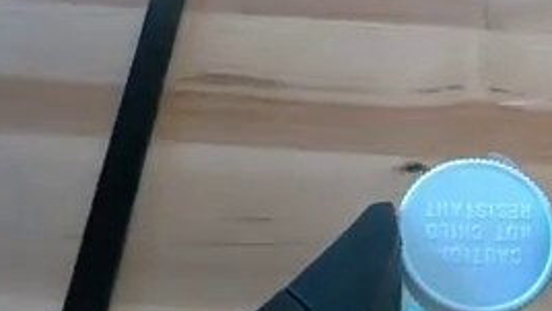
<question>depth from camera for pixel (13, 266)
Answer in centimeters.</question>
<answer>~18.6 centimeters</answer>
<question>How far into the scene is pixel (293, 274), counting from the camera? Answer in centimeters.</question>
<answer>~17.4 centimeters</answer>
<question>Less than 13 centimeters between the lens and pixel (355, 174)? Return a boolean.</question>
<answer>False</answer>
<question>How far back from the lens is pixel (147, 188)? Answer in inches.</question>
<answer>~7.5 inches</answer>
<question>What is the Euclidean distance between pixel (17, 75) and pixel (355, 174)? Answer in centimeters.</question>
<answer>~10.3 centimeters</answer>
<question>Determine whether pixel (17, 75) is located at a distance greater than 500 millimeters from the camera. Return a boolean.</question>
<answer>False</answer>
